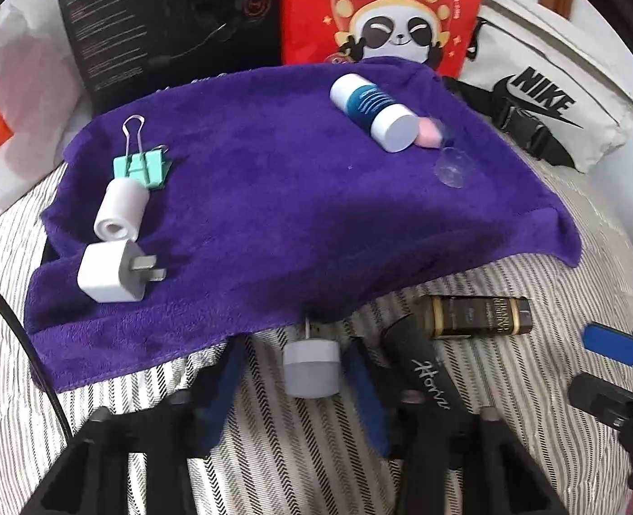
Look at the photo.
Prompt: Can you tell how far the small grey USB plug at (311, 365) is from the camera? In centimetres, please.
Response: 10.4 centimetres

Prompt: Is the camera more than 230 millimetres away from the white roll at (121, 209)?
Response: no

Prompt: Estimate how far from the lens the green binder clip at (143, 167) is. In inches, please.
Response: 6.0 inches

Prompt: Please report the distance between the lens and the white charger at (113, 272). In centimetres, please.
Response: 10.1 centimetres

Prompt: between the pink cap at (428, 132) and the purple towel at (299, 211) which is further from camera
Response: the pink cap

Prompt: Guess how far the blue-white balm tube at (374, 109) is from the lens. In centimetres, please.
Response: 17.7 centimetres

